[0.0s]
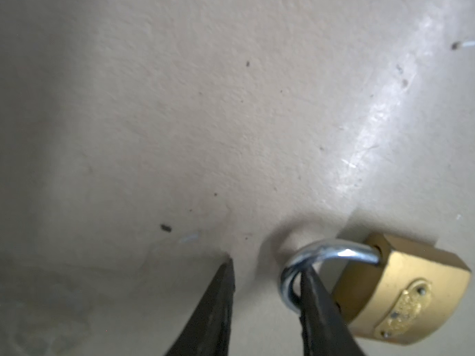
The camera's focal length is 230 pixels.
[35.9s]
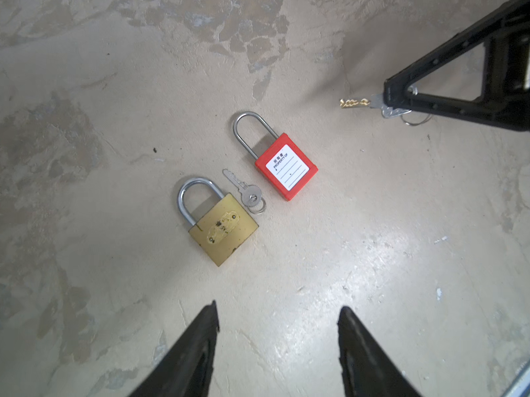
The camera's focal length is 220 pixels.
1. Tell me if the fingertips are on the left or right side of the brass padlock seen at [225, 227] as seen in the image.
right
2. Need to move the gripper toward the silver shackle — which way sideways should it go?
left
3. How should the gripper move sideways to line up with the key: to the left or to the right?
left
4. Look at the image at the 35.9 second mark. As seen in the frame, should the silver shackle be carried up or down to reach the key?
down
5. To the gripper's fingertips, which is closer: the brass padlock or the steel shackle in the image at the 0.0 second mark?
steel shackle
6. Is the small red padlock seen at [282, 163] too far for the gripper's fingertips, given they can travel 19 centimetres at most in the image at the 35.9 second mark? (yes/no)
no
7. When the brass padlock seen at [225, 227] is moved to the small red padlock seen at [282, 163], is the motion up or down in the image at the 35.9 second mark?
up
